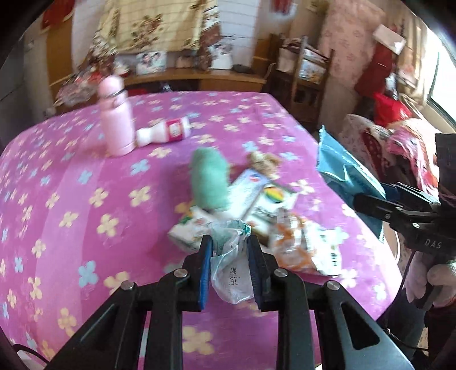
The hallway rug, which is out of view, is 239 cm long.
(1) From the camera's point of view, which is nearer: the thing at x=302, y=247 or the pink bottle at x=116, y=122? Tell me briefly.
Solution: The thing at x=302, y=247.
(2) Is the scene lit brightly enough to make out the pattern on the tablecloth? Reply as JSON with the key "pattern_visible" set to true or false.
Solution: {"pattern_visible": true}
(3) Work out how far the thing at x=209, y=179 is from the camera's viewpoint. Round it. Tell me briefly.
Solution: Maybe 24 cm.
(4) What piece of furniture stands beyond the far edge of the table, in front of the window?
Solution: A wooden bench or low wooden furniture piece stands there.
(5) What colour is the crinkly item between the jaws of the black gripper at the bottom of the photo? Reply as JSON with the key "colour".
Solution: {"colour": "white"}
(6) gripper aperture needed for the thing at x=209, y=179? Round it. Tell me briefly.
Solution: Somewhere near 6 cm.
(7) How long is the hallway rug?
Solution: The hallway rug is 239 cm long.
